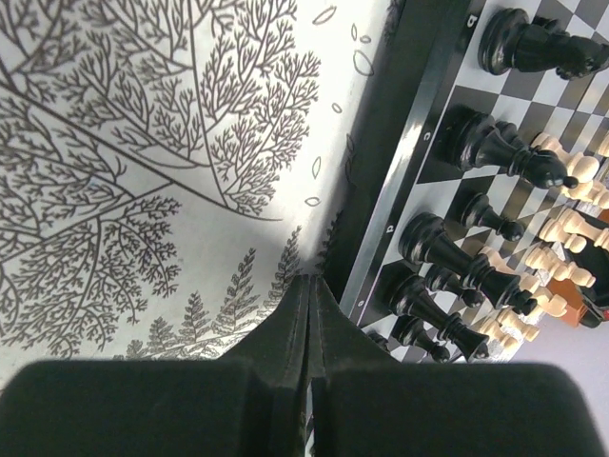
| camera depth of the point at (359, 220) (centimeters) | 13.6 |
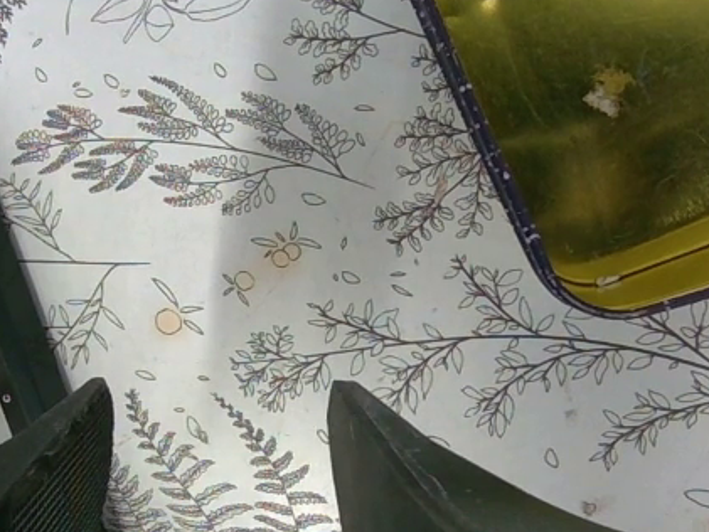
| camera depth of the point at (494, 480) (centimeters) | 9.5 |
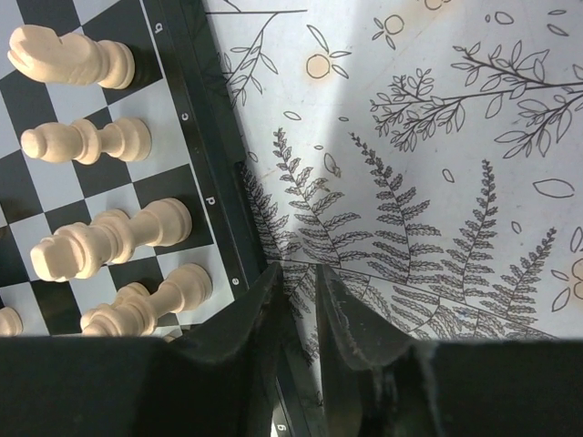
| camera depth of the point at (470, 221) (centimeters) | 12.5 |
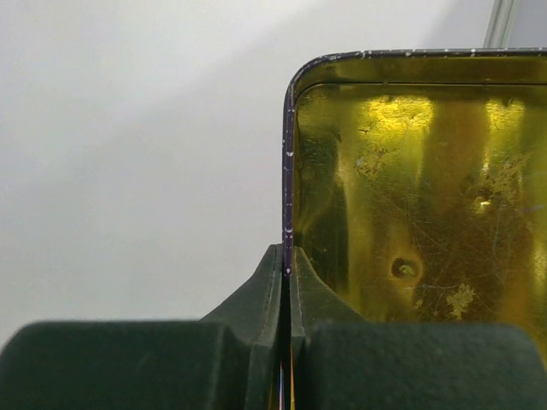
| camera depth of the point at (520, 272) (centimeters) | 16.0 |
